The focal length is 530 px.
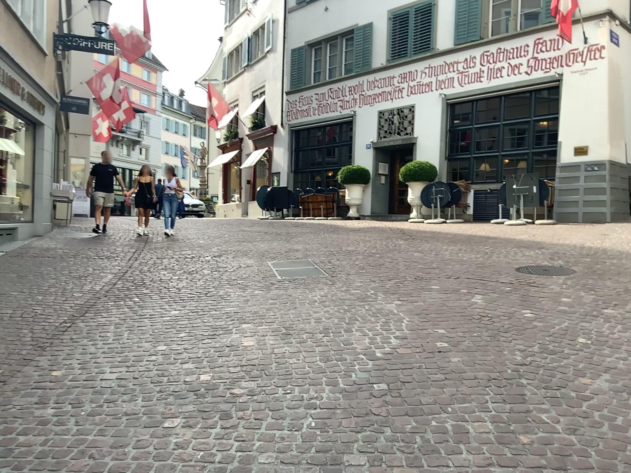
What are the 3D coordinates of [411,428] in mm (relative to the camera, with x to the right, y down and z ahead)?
(546, 1035, 2832)

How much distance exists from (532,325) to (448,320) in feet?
2.32

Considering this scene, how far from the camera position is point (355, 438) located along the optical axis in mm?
2742

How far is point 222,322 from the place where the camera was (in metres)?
4.84

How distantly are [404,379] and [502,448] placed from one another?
3.02 feet

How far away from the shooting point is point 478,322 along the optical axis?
15.4ft

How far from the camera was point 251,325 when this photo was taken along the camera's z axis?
475 centimetres

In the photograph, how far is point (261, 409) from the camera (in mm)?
3090

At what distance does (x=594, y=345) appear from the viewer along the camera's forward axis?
13.3ft

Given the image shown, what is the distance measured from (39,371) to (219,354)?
126 centimetres

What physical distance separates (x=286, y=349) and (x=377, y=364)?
744mm

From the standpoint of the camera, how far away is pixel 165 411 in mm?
3080

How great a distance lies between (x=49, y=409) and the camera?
3.15 m

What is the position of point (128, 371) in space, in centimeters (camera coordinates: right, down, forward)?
(-128, 95, 370)

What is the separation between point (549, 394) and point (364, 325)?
5.86 feet

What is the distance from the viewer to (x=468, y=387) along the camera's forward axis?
334cm

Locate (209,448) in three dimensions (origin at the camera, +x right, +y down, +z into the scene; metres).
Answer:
(-0.51, 1.07, 2.66)
